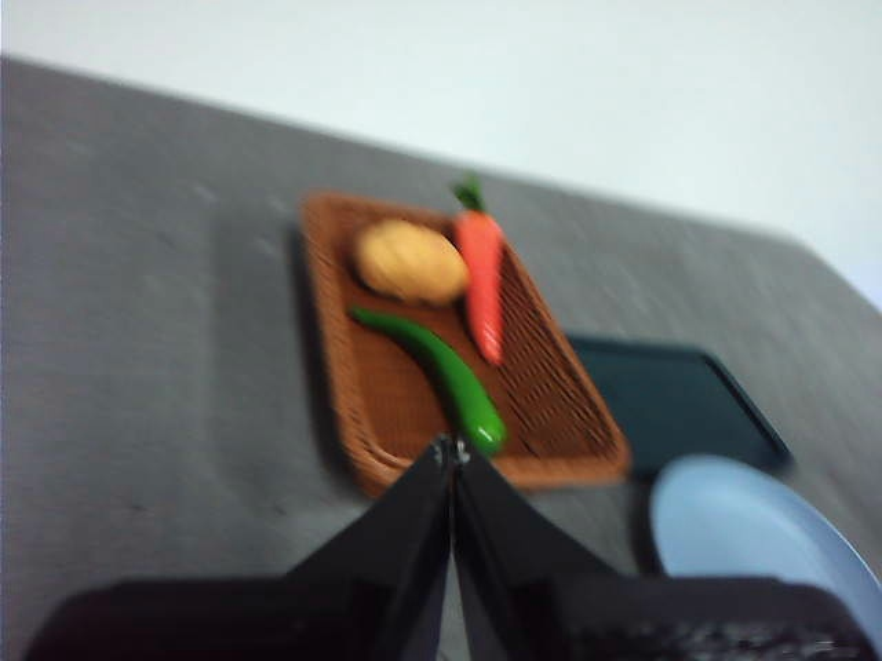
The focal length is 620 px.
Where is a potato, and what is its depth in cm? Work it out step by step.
Location: (408, 262)
Edges: (356, 245), (466, 281)
Size in the image = √((466 − 356)² + (281 − 245)²) = 116 px
Physical size ≈ 9.5 cm
Distance = focal length × physical size ÷ size in the image = 620 × 9.5 ÷ 116 = 50.8 cm
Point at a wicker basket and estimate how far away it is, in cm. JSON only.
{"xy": [565, 437], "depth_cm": 44.3}
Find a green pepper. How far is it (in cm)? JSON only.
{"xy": [478, 420], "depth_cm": 41.3}
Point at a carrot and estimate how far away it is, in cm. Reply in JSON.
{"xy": [478, 237], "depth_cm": 54.1}
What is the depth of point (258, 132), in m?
0.679
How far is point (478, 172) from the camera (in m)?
0.828
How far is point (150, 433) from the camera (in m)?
0.364
